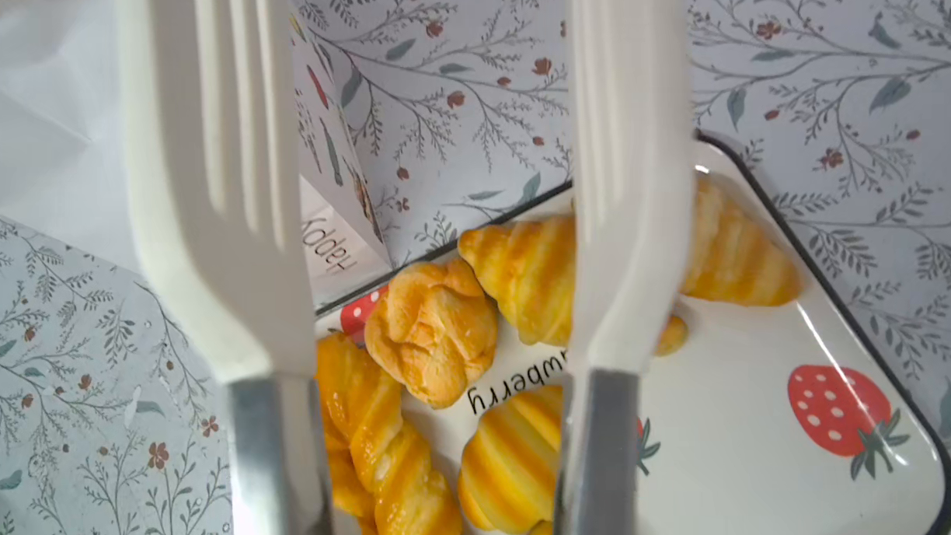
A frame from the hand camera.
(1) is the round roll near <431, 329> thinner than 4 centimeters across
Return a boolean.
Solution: False
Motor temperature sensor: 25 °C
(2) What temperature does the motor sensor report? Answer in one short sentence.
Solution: The motor sensor reports 25 °C.
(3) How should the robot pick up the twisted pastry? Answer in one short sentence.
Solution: Grip it gently across its narrow width so that it isn't squashed.
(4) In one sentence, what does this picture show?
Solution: A white gripper is over a strawberry-patterned tray of golden pastries, which sits on a floral cloth.
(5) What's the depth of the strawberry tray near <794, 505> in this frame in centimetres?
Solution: It's 29.7 centimeters away.
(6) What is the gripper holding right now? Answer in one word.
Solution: Nothing
